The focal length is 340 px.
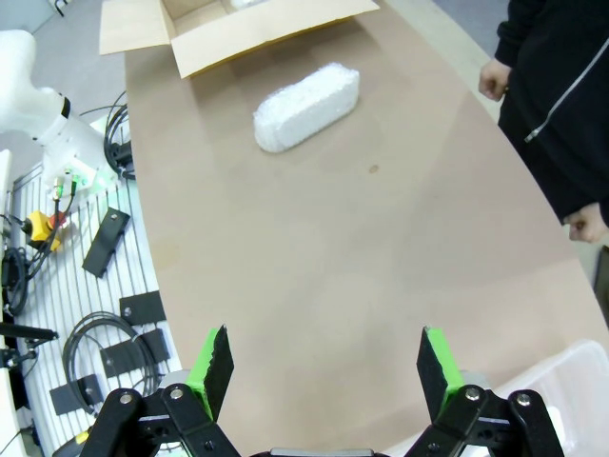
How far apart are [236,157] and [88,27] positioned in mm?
3061

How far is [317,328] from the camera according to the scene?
16.85 inches

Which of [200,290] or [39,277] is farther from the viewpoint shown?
[39,277]

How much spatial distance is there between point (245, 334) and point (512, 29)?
2.419 feet

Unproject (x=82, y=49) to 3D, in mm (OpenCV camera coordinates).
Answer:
(-1817, -1523, 2101)

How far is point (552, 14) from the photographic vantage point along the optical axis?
1.217ft

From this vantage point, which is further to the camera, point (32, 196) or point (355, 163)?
point (32, 196)

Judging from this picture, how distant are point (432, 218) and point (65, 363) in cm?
73.8

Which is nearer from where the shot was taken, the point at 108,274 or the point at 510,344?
the point at 510,344

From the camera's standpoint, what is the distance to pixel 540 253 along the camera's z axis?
424mm

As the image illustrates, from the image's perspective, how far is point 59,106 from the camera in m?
0.543

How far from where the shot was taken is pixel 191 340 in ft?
1.441

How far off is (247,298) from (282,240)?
0.092m

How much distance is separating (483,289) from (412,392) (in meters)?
0.167

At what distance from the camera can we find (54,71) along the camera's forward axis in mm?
2066

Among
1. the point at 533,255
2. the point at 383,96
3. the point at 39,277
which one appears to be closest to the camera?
the point at 533,255

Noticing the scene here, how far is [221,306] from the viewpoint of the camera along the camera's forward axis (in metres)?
0.451

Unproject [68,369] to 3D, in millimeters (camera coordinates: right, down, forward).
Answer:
(-487, 277, 556)

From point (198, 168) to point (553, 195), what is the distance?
0.682 m

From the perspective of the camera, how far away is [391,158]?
1.626ft

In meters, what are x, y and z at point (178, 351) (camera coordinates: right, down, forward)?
(-0.173, 0.160, 0.436)

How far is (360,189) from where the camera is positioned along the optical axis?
484mm

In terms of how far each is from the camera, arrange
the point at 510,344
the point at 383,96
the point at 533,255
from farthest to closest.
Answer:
the point at 383,96 → the point at 533,255 → the point at 510,344
